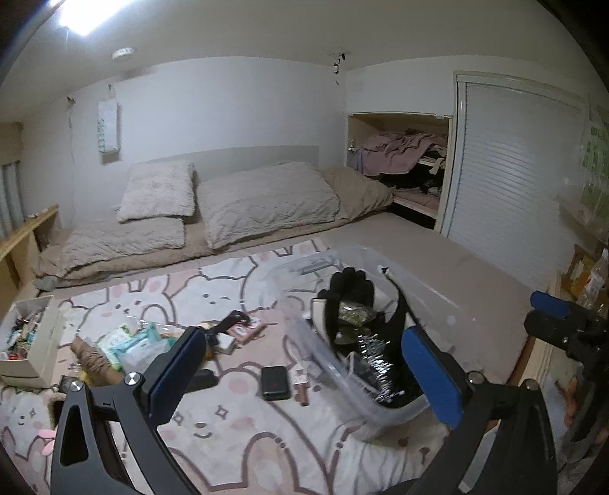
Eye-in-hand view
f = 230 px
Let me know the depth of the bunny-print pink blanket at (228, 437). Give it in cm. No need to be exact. about 33 centimetres
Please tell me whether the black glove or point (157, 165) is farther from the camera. point (157, 165)
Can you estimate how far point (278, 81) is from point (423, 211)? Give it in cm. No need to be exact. about 114 centimetres
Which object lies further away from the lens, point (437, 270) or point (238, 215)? point (238, 215)
